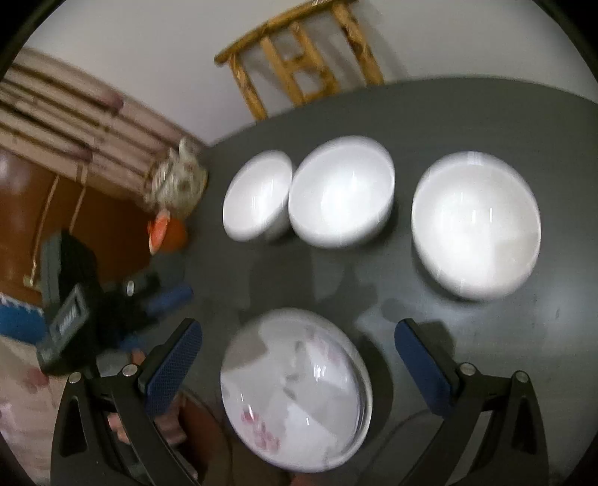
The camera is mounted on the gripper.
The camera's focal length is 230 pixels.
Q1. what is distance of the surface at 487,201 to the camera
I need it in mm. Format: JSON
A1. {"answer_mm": 159}

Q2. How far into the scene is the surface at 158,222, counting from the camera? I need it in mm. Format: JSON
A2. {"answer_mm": 439}

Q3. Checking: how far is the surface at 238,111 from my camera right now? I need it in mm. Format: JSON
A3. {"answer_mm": 739}

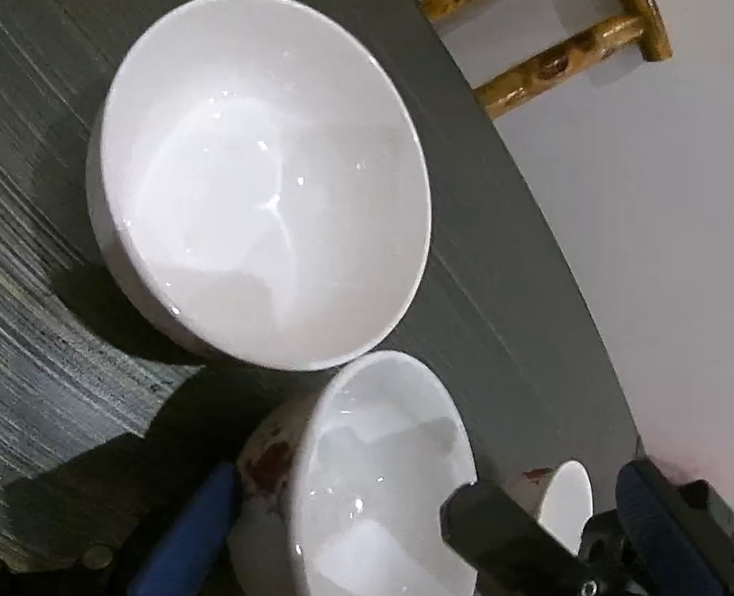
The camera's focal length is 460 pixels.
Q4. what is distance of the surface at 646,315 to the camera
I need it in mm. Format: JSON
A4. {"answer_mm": 682}

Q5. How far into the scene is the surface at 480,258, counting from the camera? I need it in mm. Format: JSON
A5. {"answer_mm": 279}

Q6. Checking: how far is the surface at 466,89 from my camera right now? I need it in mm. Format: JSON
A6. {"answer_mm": 309}

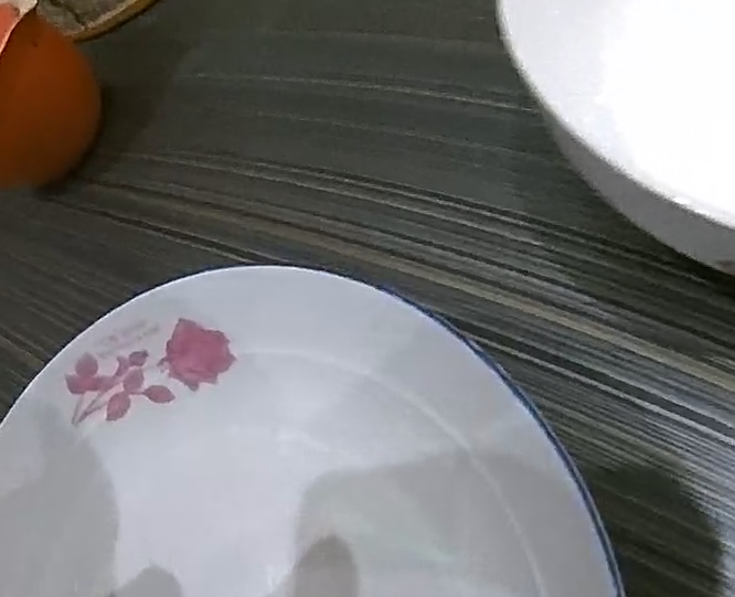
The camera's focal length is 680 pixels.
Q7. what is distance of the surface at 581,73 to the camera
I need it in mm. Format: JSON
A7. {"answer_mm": 153}

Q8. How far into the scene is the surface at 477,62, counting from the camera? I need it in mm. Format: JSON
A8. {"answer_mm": 215}

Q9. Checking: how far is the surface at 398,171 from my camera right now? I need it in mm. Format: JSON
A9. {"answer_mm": 212}

